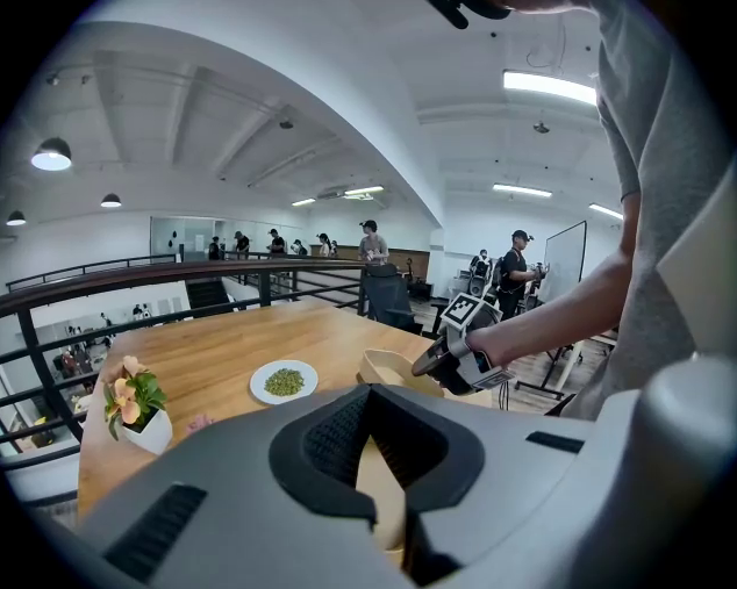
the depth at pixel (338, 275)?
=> about 2.28m
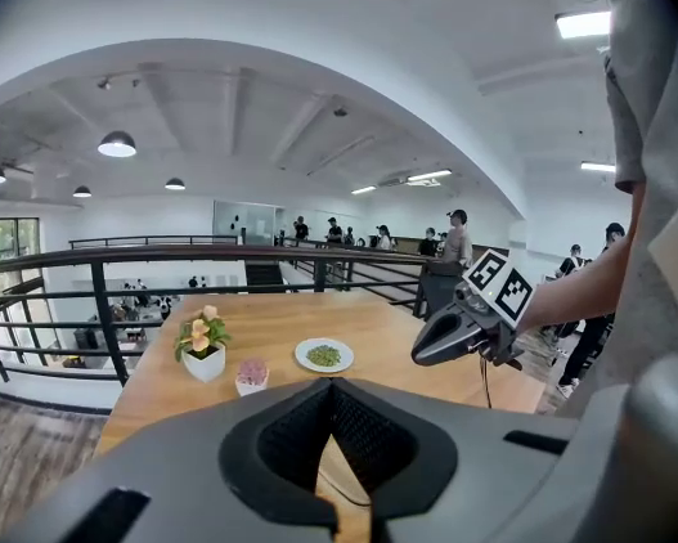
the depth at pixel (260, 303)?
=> about 0.82m
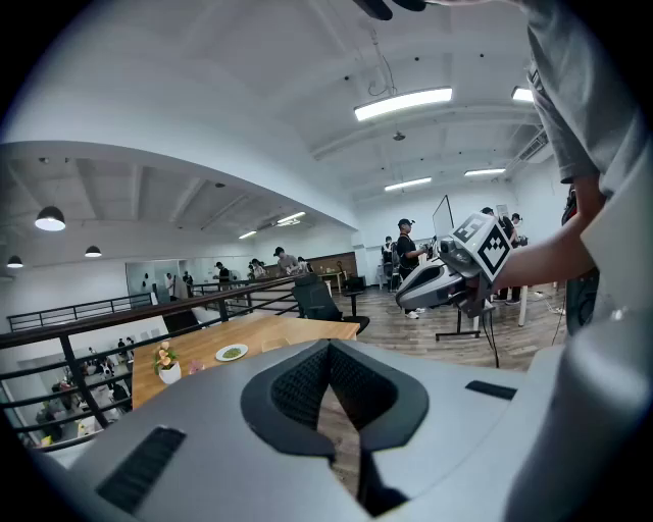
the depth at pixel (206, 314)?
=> about 4.09m
